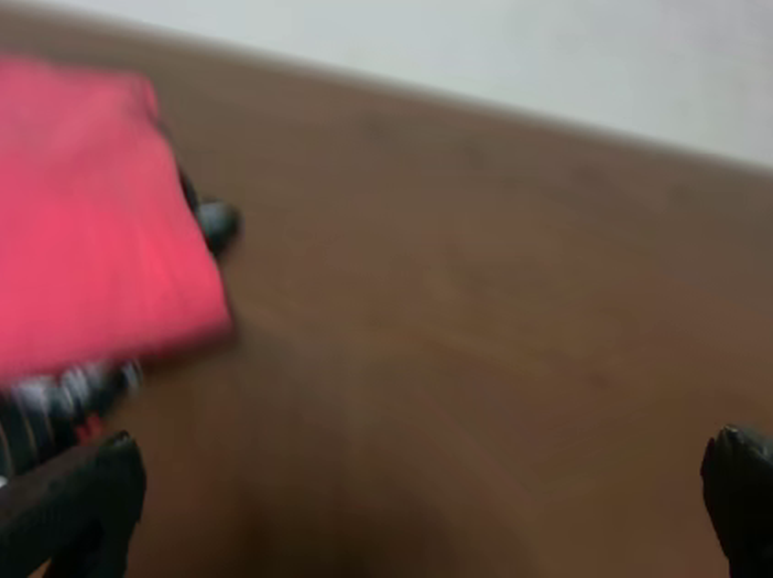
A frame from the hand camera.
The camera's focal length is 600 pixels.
Projected onto the approach axis, the distance from the fingertips to the red garment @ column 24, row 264 comes to 12.4 cm.
The side offset from the fingertips to the red garment works out to 14.9 cm to the left.
